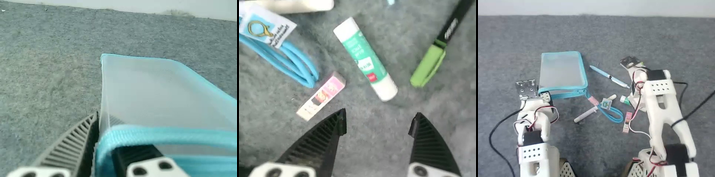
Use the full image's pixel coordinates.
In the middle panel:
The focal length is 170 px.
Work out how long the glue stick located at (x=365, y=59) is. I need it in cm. 8.3cm
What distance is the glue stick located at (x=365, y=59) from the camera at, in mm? 147mm
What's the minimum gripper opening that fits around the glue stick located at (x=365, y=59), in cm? 1.9cm
